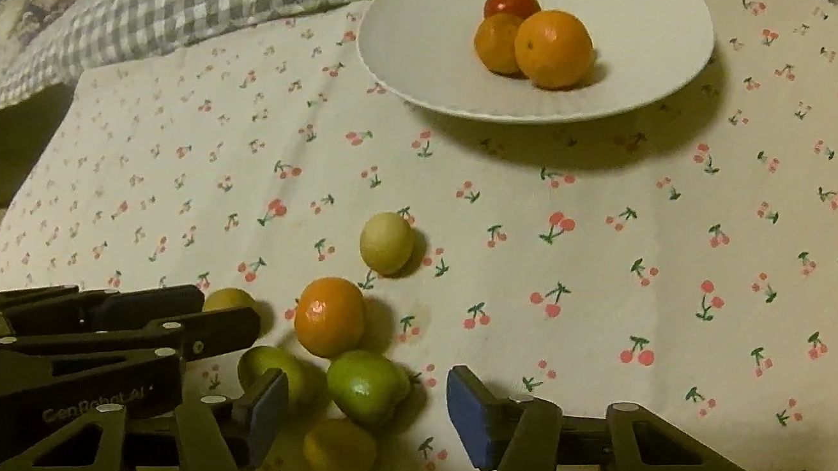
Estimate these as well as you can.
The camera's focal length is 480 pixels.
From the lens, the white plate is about 221 mm away.
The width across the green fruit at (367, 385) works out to 29 mm.
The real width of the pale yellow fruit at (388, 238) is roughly 26 mm.
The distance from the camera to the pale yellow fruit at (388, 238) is 208 mm.
